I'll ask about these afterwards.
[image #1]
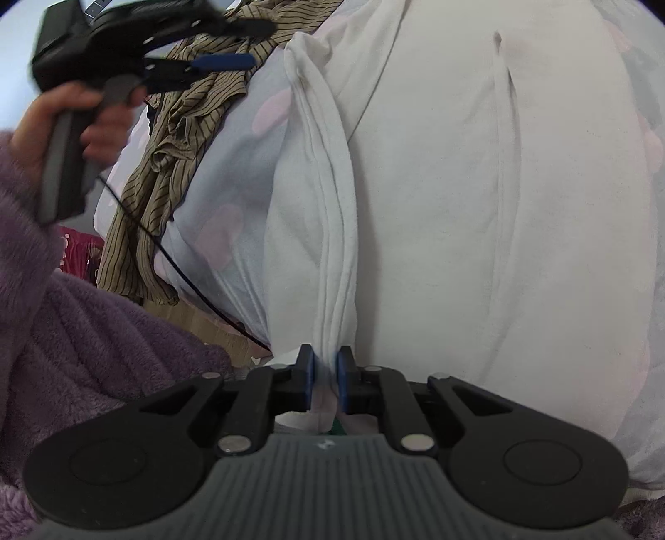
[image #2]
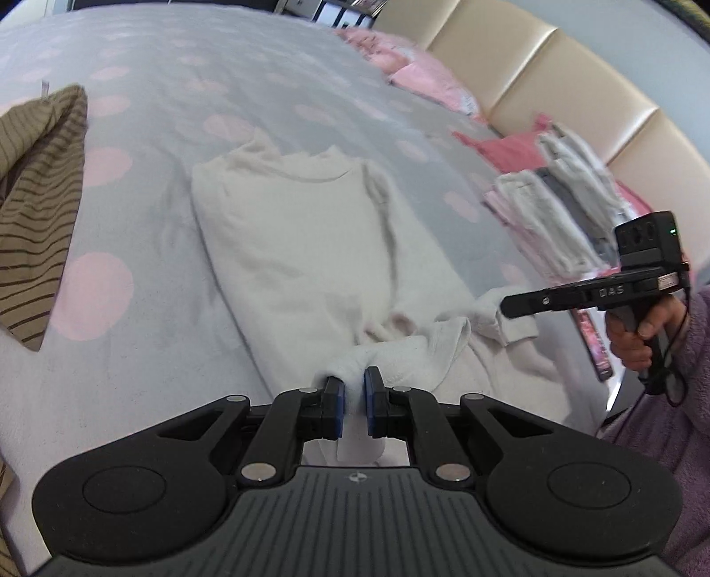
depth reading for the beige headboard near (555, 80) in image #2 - 0.83 m
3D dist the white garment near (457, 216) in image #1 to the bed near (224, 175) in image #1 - 0.25 m
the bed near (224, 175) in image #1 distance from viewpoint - 0.32 m
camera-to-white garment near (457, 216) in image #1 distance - 0.18 m
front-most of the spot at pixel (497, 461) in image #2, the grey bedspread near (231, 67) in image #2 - the spot at pixel (497, 461) in image #2
